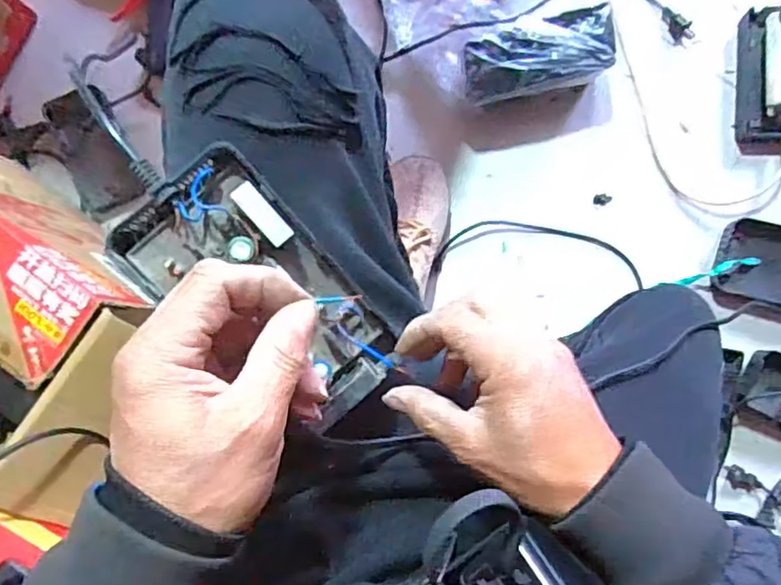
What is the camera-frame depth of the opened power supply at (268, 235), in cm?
36.2
